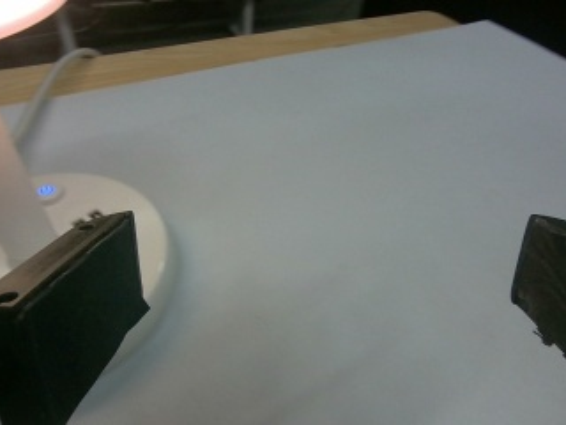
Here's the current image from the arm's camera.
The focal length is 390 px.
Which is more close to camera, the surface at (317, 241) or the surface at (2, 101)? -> surface at (317, 241)
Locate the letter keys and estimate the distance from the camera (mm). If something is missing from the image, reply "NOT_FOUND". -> NOT_FOUND
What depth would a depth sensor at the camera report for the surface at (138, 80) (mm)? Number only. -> 373
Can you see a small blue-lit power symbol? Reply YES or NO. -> YES
